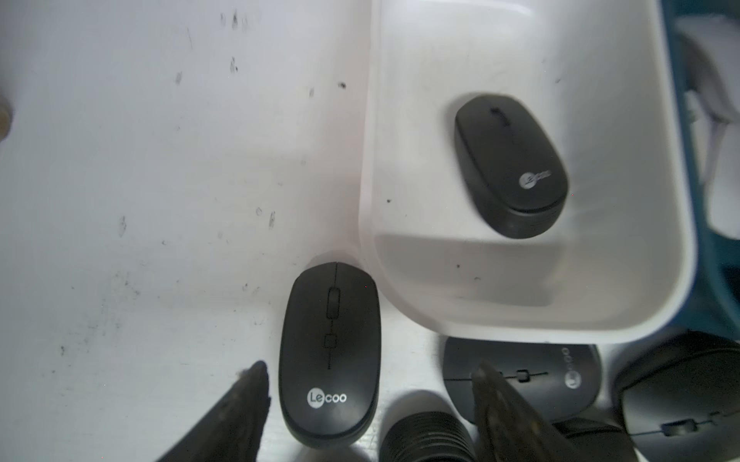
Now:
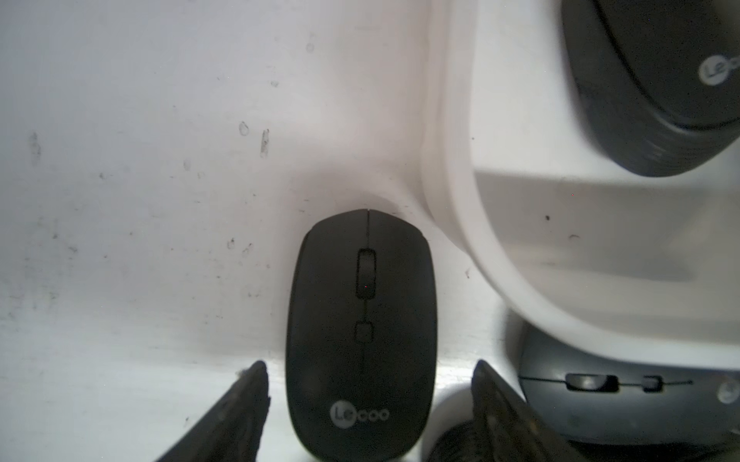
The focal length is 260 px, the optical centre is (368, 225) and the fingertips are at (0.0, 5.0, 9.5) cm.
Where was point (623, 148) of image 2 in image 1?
[495, 222]
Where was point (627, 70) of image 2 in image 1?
[483, 179]
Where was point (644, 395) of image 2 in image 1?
[520, 384]
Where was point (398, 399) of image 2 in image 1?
[353, 387]
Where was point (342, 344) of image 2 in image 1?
[316, 349]
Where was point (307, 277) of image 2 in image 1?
[294, 306]
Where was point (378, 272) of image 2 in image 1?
[341, 302]
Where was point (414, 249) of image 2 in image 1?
[365, 287]
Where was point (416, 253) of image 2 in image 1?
[367, 290]
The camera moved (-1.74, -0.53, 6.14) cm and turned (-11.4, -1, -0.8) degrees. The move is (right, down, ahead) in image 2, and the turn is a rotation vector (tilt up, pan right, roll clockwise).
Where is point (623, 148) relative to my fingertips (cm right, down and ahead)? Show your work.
Match in image 1: (495, 222)
Lens distortion: small
With the camera's turn undone = (495, 222) rotated by (11.4, 1, 0.8) degrees = (504, 171)
Disparity in x = 504 - 623 = -119 px
Pixels from centre = 504 - 368 = 136 px
Depth = (focal length * move right - pixels from centre * move ahead) / disparity = (260 * (-1.74) - 136 * 6.14) / (-119) = (-452.4 - 835.04) / (-119) = -1287.44 / (-119) = 10.8 cm
Right of the camera ≈ 10.7 cm
Down from the camera ≈ -3.0 cm
From the fingertips = (right, down, depth) - fingertips = (10.7, -3.0, 10.8) - (0.0, 5.0, 9.5) = (10.7, -8.0, 1.3) cm
Would the fingertips close on that exact spot? no
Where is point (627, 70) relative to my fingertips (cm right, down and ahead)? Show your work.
Match in image 1: (483, 179)
Lens distortion: small
With the camera's turn undone = (483, 179) rotated by (11.4, 1, 0.8) degrees = (496, 124)
Disparity in x = 496 - 627 = -131 px
Pixels from centre = 496 - 368 = 128 px
Depth = (focal length * move right - pixels from centre * move ahead) / disparity = (260 * (-1.74) - 128 * 6.14) / (-131) = (-452.4 - 785.92) / (-131) = -1238.32 / (-131) = 9.5 cm
Right of the camera ≈ 9.5 cm
Down from the camera ≈ -5.3 cm
From the fingertips = (right, down, depth) - fingertips = (9.5, -5.3, 9.5) - (0.0, 5.0, 9.5) = (9.5, -10.3, 0.0) cm
Would the fingertips close on that exact spot? no
